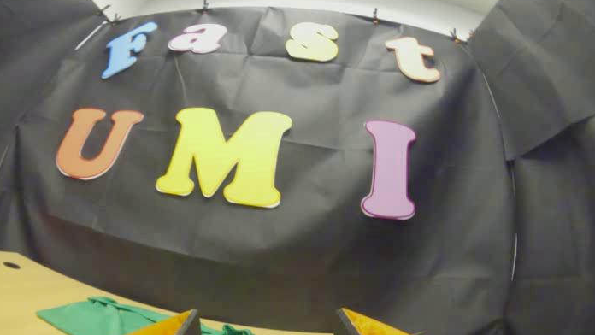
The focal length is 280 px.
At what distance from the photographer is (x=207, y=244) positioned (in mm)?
632

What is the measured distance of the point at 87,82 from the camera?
82.8 cm

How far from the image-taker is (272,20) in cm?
104.9

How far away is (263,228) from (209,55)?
75.9 centimetres

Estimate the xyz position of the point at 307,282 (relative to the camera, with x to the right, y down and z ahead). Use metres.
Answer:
(0.029, 0.322, 0.625)

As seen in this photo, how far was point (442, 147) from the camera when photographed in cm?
78.8

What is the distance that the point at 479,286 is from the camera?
59.5 centimetres

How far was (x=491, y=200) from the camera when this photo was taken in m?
0.719

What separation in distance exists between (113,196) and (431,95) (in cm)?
111.2

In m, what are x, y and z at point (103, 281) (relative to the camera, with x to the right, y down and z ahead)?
(-0.538, 0.349, 0.553)

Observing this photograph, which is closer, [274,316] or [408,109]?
[274,316]

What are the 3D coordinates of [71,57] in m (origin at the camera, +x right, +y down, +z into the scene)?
(-1.015, -0.627, 0.838)

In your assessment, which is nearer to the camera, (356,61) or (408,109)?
(408,109)

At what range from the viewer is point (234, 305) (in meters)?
0.593

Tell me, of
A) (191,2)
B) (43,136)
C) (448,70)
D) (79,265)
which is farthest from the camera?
(191,2)

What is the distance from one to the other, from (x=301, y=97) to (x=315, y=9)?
0.657 metres

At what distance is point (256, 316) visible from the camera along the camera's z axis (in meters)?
0.590

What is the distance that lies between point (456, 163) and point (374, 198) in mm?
339

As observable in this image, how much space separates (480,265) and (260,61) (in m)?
1.058

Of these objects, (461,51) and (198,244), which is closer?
(198,244)

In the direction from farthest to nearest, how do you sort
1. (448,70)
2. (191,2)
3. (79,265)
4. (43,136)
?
(191,2)
(448,70)
(43,136)
(79,265)

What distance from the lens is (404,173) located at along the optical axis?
28.51 inches

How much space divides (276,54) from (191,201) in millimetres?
682
